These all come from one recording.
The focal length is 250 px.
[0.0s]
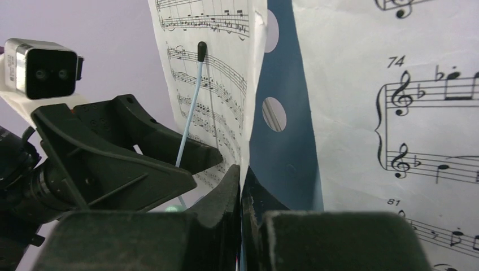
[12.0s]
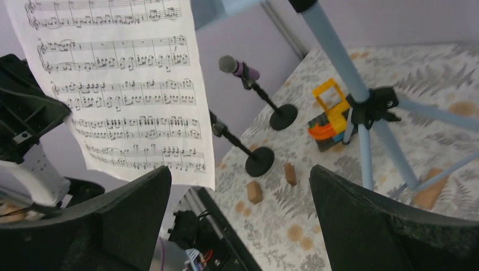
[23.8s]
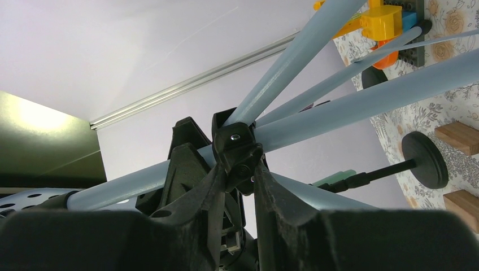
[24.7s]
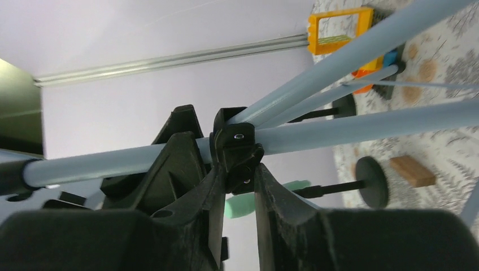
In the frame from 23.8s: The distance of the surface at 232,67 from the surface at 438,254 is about 86.3 cm.
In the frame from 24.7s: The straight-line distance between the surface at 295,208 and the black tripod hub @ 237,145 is 7.4 cm.
